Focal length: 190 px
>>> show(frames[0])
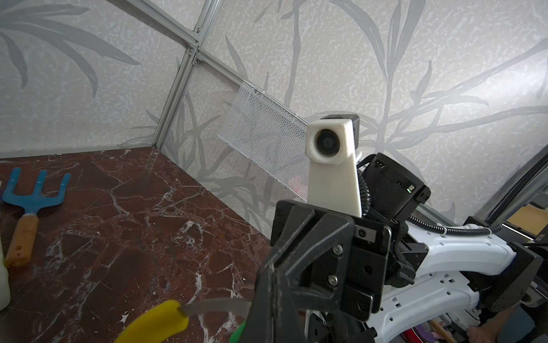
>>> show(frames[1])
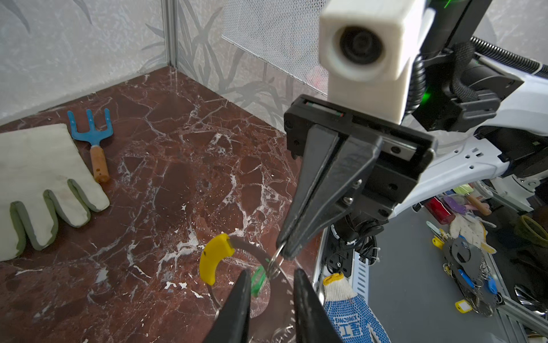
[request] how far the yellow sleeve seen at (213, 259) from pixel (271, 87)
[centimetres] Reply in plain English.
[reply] That's roughly 62.7 cm.
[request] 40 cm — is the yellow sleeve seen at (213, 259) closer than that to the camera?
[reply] yes
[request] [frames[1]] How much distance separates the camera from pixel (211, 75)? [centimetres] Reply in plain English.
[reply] I'd estimate 74.6 cm.
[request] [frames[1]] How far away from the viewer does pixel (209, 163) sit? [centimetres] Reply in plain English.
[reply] It's 50.5 cm away.
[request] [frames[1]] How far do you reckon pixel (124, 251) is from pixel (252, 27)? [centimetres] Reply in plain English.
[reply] Around 60.0 cm.
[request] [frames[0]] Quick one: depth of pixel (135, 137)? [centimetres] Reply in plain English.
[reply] The camera is 68.6 cm from pixel (135, 137).
